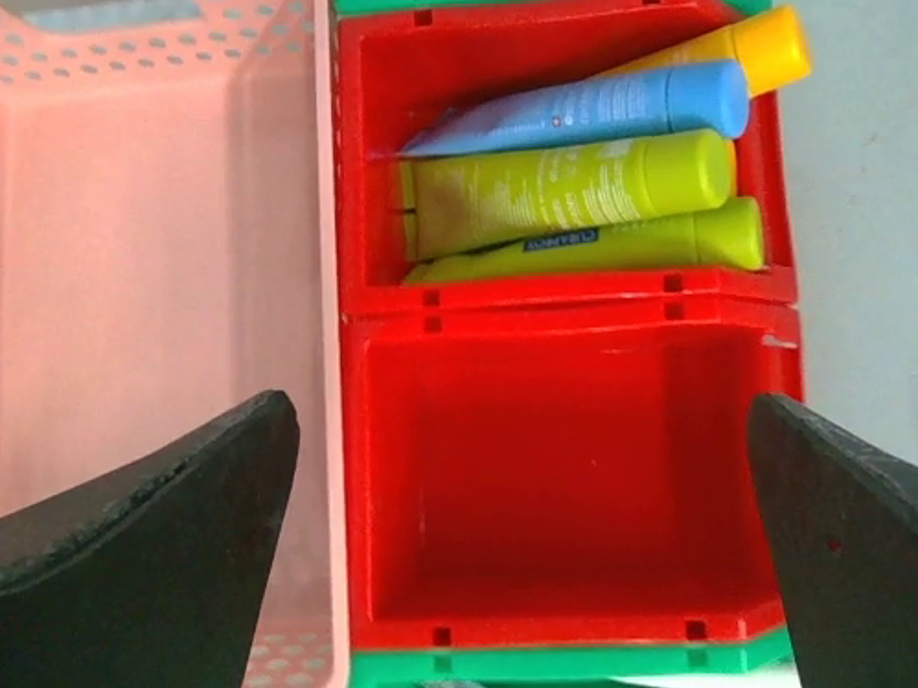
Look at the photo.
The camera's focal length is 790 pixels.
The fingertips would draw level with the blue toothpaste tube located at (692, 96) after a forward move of 161 millimetres.
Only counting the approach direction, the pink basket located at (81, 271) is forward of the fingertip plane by 187 millimetres.
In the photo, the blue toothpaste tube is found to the right of the gripper.
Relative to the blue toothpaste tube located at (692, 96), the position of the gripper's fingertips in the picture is lower.
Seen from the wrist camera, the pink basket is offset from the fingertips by 220 millimetres left.
